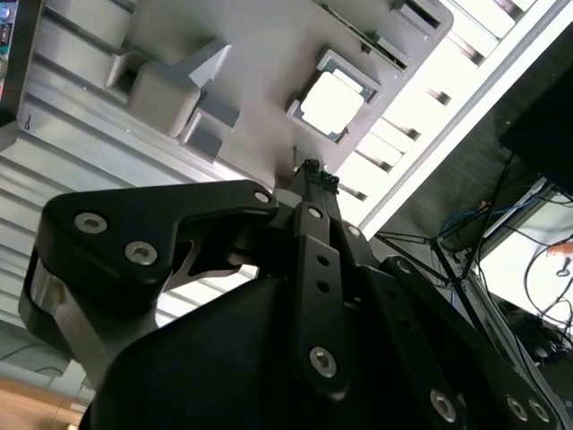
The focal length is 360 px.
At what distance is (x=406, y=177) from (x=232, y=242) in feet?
0.948

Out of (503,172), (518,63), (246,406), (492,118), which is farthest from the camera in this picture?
(503,172)

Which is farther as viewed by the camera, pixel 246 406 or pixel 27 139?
pixel 27 139

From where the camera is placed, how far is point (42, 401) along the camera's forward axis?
820 millimetres

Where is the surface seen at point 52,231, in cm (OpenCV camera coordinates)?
(-4.6, 0.4, 6.9)

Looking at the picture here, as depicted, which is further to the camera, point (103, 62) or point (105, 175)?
point (105, 175)

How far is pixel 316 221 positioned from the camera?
4.59 inches

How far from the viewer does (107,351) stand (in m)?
0.063

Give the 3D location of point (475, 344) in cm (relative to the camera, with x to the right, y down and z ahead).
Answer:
(5.0, 3.5, 9.3)

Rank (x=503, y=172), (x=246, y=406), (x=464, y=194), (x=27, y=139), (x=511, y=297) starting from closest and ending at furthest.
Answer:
(x=246, y=406)
(x=27, y=139)
(x=503, y=172)
(x=464, y=194)
(x=511, y=297)

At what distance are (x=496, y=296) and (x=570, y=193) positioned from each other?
67.7cm

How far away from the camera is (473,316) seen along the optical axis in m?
1.047

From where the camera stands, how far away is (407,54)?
289 millimetres

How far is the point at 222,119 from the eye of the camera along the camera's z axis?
29.0 centimetres

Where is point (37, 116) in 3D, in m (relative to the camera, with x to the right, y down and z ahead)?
(-0.234, -0.091, 0.332)

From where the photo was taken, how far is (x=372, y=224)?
1.277 feet

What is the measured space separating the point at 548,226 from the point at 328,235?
4.710 feet

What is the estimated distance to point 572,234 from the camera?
1244 mm

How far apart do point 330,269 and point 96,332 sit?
0.179 feet

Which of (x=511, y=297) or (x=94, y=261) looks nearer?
(x=94, y=261)

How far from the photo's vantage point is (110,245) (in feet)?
0.232

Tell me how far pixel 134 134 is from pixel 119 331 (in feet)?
1.019

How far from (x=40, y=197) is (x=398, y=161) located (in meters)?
0.378
